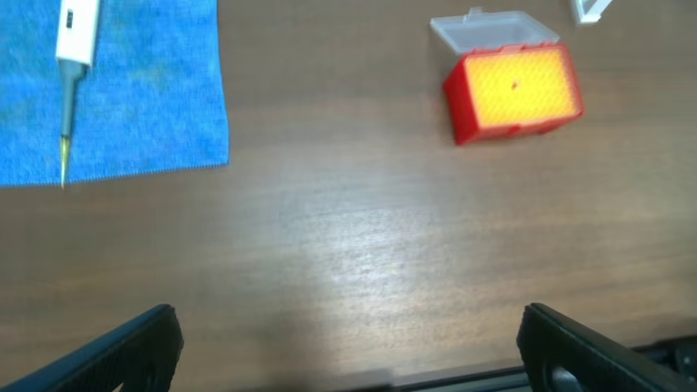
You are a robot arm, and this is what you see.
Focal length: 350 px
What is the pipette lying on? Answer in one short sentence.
The pipette is lying on a blue cloth.
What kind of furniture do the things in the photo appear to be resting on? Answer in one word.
Table
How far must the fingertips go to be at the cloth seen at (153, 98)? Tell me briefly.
About 38.6 cm straight-line.
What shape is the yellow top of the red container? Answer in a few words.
Roughly rectangular
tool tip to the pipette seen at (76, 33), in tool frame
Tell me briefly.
The pipette seen at (76, 33) is 30.3 cm to the left, 6.4 cm up and 32.2 cm forward.
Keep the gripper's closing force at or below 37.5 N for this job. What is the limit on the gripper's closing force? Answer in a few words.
37.5 N
